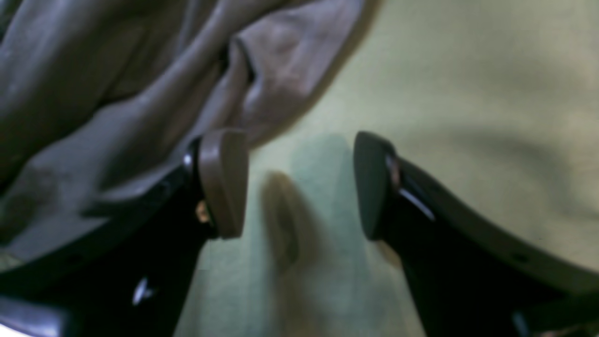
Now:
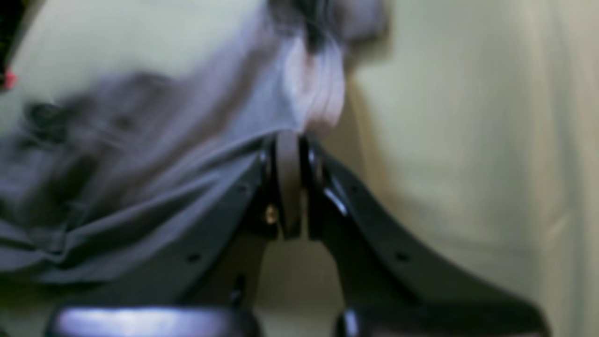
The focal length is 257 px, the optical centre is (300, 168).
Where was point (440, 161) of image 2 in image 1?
[577, 72]
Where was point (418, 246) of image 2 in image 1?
on the gripper
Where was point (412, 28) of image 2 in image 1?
out of view
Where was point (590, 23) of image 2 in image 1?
out of view
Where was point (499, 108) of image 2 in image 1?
out of view
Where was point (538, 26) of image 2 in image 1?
out of view
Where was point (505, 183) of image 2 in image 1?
out of view
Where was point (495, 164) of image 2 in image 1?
out of view
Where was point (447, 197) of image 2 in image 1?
[584, 145]
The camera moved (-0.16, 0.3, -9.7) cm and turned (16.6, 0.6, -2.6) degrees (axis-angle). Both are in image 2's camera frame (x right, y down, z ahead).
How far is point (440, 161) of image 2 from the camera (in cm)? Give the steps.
In image 1: (577, 72)
Lens distortion: too large to triangulate
Depth by eye ~ 20.3 cm
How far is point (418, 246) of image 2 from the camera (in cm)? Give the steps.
In image 1: it moves with the camera, so can't triangulate
Depth by eye ~ 6.1 cm
